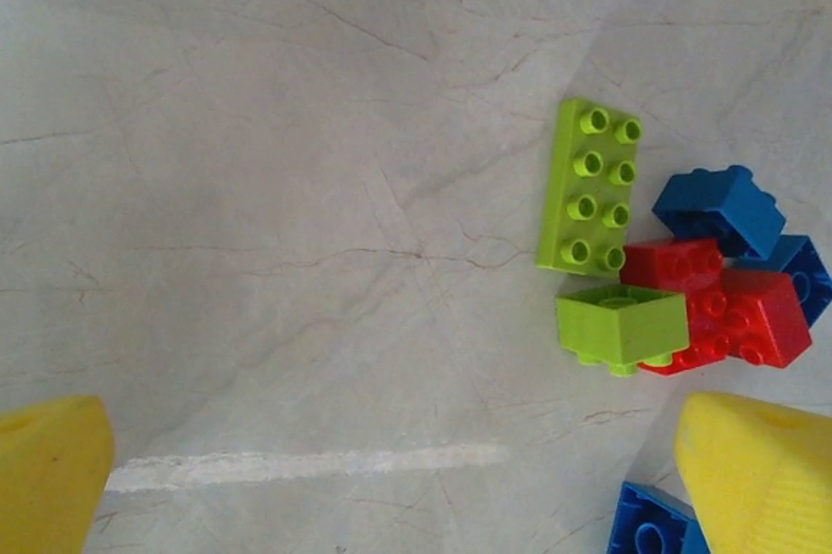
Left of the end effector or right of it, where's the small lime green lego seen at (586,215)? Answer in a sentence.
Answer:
The small lime green lego seen at (586,215) lies to the gripper's right.
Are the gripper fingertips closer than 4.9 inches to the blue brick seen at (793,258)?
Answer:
No
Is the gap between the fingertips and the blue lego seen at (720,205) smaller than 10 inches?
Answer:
Yes
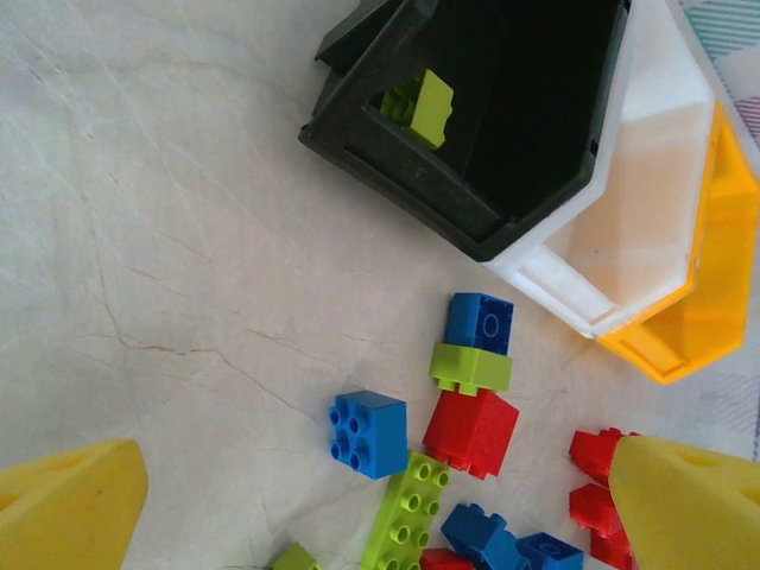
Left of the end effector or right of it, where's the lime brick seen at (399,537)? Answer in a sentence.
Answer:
The lime brick seen at (399,537) lies to the gripper's right.
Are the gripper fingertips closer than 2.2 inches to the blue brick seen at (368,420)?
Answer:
No
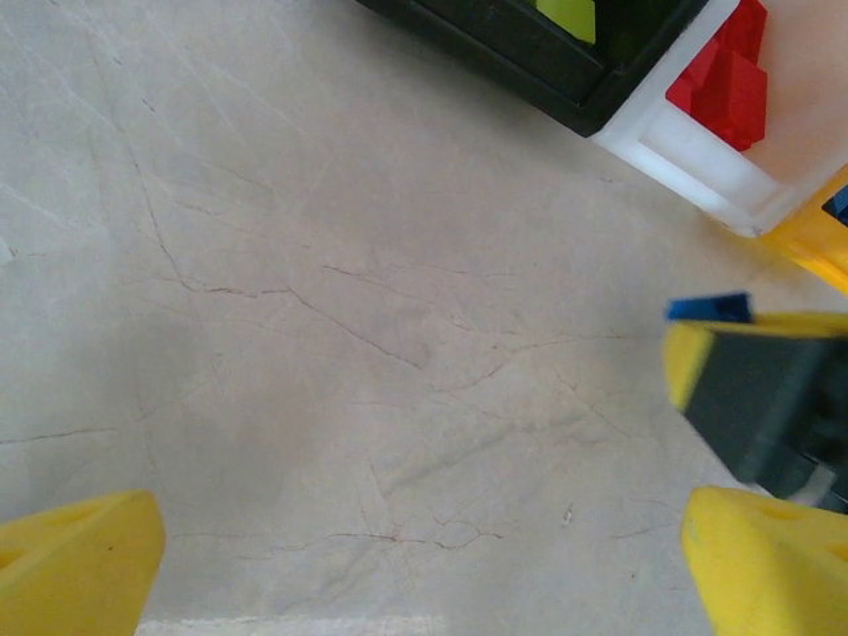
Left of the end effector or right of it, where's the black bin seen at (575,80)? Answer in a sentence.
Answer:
The black bin lies to the gripper's right.
